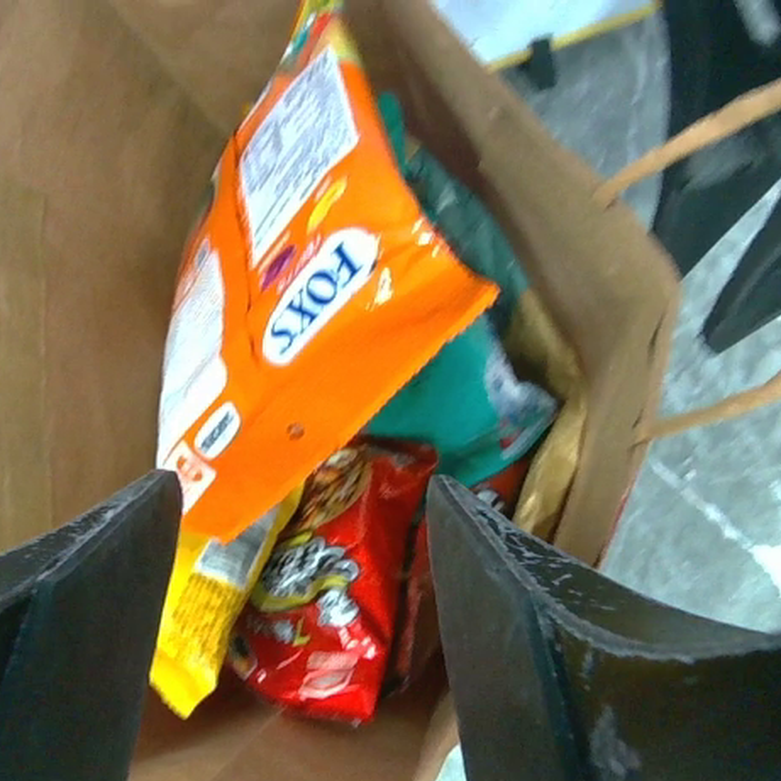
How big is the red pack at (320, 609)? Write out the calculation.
True size ≈ 11.3 cm
Edges: (296, 709), (361, 441)
Size in the image = √((361 − 296)² + (709 − 441)²) = 276 px
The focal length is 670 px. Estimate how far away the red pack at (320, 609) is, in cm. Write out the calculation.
Distance = focal length × true size / size in the image = 670 × 11.3 / 276 = 27.4 cm
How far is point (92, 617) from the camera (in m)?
0.099
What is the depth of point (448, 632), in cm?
13.5
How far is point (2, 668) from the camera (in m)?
0.073
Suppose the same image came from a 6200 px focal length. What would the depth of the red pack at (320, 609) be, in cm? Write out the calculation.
Distance = focal length × true size / size in the image = 6200 × 11.3 / 276 = 253.8 cm
